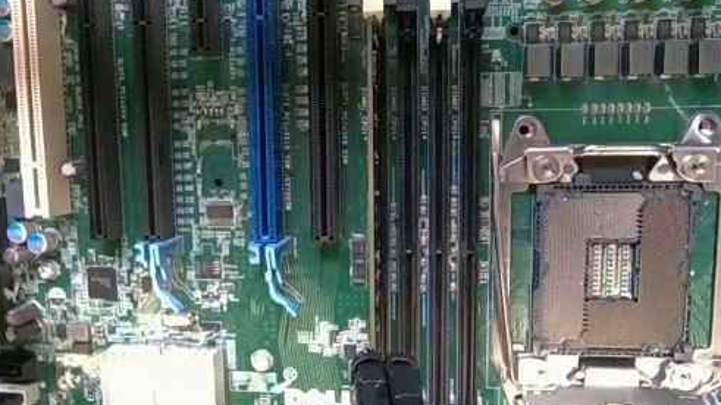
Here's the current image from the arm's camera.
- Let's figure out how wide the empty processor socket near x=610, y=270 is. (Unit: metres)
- Best guess: 0.047 m.
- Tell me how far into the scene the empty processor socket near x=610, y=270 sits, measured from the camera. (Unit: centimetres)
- Around 19.3 cm.
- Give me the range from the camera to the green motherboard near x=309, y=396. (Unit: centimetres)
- Somewhere near 21.3 cm.
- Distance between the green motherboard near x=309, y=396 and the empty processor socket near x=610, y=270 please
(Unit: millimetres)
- I'd say 114 mm.
